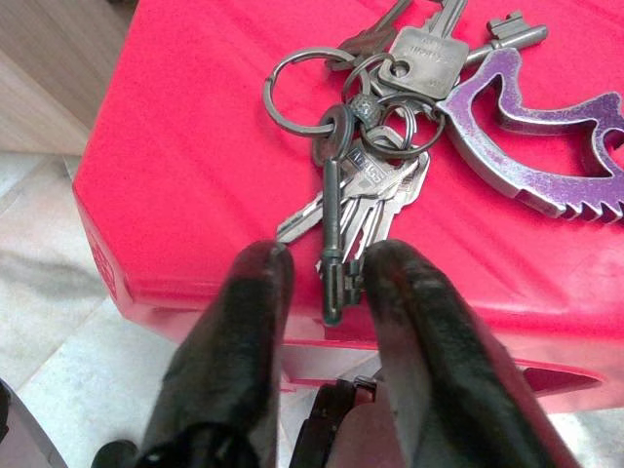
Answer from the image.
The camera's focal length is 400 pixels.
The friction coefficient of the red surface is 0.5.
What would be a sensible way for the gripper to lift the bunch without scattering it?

Grip one firmly and lift slowly.

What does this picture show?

A bunch of metal keys on rings, with a purple metal piece attached, lies on a red surface in front of two dark gripper fingers.

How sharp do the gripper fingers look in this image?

They look rather soft and blurry.

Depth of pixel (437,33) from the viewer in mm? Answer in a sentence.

That's 117 millimetres.

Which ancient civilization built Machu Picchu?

The Inca

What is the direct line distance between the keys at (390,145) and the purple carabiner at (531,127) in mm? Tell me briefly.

approx 39 millimetres

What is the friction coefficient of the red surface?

0.5

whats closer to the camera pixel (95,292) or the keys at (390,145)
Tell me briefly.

Going with the keys at (390,145).

